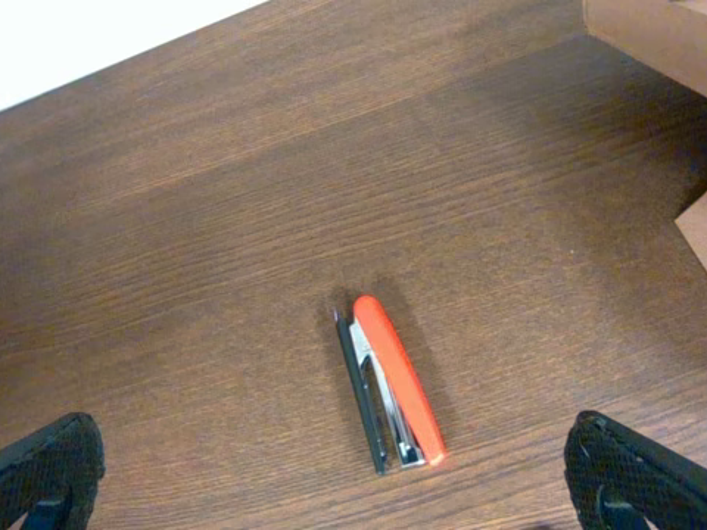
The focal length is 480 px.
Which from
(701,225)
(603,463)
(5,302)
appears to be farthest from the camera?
(5,302)

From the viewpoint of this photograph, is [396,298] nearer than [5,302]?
Yes

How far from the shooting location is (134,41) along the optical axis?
420 millimetres

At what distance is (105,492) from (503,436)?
0.26 metres

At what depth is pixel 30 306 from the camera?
0.37 m

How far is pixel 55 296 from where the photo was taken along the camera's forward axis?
0.37 metres

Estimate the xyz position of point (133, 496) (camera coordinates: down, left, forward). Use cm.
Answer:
(15.3, 14.6, 30.9)

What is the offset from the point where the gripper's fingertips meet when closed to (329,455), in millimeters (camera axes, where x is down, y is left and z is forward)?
(83, 11, 196)

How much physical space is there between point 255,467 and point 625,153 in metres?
0.31

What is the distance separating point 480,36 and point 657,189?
0.544 ft

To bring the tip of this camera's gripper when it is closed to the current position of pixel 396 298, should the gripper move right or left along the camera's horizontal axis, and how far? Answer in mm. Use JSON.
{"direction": "right", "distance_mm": 32}

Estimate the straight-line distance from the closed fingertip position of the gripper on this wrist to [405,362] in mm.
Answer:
186

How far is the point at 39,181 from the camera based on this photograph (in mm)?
409

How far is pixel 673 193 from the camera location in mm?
296

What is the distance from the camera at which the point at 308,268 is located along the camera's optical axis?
1.086 ft

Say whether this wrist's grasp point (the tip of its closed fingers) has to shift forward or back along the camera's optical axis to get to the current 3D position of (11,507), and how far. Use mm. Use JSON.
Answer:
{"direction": "back", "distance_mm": 27}

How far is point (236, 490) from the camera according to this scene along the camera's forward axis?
29.6 centimetres

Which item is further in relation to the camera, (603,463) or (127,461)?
(127,461)

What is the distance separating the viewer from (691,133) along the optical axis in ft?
1.00

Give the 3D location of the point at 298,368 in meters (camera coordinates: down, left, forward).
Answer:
(0.068, 0.036, 0.312)

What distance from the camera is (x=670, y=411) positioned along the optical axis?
0.26m

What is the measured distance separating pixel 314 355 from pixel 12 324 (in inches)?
9.98

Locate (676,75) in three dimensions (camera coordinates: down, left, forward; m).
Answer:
(-0.085, -0.145, 0.218)

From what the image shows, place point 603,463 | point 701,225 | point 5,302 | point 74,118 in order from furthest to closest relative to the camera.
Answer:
point 74,118 → point 5,302 → point 701,225 → point 603,463

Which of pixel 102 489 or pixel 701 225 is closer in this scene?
pixel 701 225

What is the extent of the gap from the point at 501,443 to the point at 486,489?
0.03 m

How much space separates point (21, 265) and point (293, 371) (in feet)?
0.85
